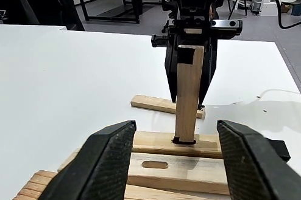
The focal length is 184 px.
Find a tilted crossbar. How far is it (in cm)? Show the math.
Pixel: (189, 98)
Edge pixels: (177, 94), (199, 95)
Size in pixels = √((199 − 177)² + (95 − 94)²) = 22 px
Real size ≈ 2.3 cm
Depth = focal length × real size / size in pixels = 184 × 2.3 / 22 = 19.2 cm
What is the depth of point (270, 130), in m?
0.29
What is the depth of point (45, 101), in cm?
35.4
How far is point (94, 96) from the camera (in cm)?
36.4
